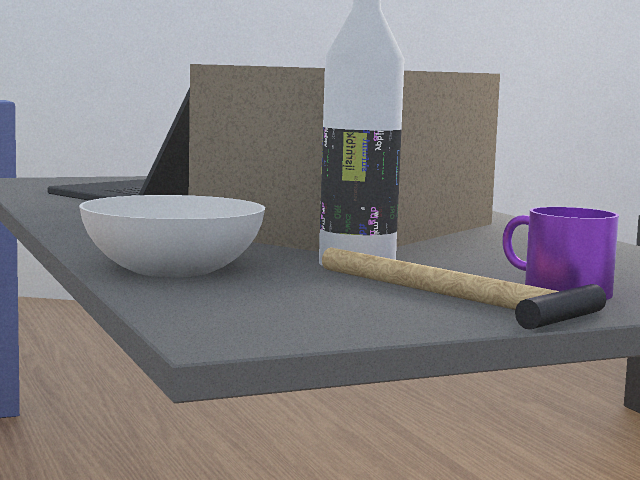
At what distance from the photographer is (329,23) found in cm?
423.3

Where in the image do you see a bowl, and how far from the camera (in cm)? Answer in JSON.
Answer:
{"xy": [172, 237], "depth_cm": 105.1}

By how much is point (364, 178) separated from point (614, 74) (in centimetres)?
316.4

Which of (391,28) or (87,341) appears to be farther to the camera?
(391,28)

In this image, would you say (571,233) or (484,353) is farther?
(571,233)

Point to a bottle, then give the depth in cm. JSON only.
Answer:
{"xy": [362, 136], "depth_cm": 115.3}

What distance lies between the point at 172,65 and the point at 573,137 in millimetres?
1636

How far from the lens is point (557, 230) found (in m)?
1.05

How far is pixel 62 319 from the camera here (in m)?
4.25

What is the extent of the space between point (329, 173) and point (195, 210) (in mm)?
168

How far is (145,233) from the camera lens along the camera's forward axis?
3.444 ft

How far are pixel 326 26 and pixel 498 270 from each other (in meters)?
3.16

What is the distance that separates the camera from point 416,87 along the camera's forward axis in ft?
4.40

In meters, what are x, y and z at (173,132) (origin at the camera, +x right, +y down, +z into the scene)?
(-0.213, -0.156, 1.550)

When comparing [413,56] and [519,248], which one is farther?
[413,56]

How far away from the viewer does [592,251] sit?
104.5 centimetres

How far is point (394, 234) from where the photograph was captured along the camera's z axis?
1196 mm

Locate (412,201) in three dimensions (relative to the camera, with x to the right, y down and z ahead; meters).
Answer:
(0.118, -0.049, 1.366)

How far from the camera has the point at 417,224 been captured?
138.4 centimetres
